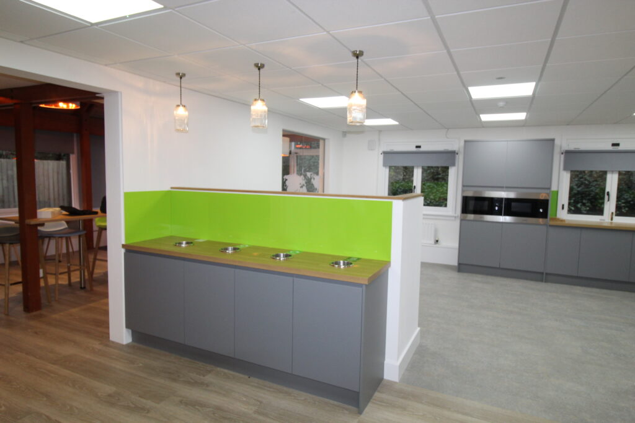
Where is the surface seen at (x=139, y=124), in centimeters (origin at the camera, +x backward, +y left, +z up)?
(-350, 162, 79)

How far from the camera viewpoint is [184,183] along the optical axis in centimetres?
407

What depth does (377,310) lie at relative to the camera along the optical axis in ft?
8.92

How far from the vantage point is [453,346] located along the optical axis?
3586mm

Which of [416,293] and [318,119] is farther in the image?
[318,119]

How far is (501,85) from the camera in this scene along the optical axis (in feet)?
12.4

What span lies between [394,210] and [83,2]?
2.27 metres

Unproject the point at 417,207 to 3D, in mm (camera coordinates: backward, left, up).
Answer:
(-3262, -849, 37)

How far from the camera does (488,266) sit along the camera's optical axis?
633 cm

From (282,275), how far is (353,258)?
1.91 feet

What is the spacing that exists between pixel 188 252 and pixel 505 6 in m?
2.72

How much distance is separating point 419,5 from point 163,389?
298 cm

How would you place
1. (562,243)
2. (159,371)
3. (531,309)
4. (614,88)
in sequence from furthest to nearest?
(562,243)
(531,309)
(614,88)
(159,371)

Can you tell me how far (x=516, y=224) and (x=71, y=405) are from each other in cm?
608

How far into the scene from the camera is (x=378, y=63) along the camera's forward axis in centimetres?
307

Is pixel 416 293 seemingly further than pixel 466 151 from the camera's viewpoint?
No

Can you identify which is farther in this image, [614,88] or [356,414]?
[614,88]

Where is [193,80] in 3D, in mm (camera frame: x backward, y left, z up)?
(-3738, 1209, 1272)

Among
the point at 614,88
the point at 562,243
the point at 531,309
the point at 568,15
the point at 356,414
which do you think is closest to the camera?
the point at 568,15

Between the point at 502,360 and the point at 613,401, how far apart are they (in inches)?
30.6

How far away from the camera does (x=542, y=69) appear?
125 inches

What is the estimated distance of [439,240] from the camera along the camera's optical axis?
7.33 metres

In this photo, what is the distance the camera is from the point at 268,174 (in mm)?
5586
